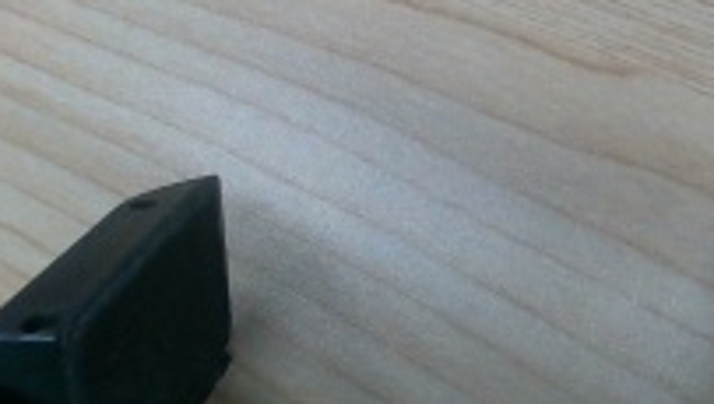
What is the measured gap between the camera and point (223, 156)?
11.8 centimetres

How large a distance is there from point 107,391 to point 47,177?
60 mm

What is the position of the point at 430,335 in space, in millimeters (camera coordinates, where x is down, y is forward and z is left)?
(18, 102, -10)

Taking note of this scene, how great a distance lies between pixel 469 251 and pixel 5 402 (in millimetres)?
61

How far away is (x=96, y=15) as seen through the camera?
5.27 inches

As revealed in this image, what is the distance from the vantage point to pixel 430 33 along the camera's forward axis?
12.5 centimetres

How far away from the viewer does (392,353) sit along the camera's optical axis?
0.10 m

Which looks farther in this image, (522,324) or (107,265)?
(522,324)

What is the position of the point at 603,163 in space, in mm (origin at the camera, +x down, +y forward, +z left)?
(-6, 111, -37)

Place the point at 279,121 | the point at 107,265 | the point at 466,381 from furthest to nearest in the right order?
the point at 279,121 → the point at 466,381 → the point at 107,265

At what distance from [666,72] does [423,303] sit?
55 millimetres

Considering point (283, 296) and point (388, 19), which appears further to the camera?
point (388, 19)

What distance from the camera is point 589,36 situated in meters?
0.12

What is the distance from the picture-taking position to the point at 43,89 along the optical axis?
0.13 m

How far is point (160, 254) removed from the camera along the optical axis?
77mm

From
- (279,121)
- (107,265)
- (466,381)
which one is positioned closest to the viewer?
(107,265)

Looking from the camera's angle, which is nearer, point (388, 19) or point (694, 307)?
point (694, 307)

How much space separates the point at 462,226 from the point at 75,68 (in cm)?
6.8

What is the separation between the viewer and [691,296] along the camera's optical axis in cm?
10.0

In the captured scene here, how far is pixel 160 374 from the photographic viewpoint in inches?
3.04

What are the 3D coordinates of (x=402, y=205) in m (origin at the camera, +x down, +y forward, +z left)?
(0.001, 0.111, -0.007)

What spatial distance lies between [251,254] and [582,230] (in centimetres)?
4.7
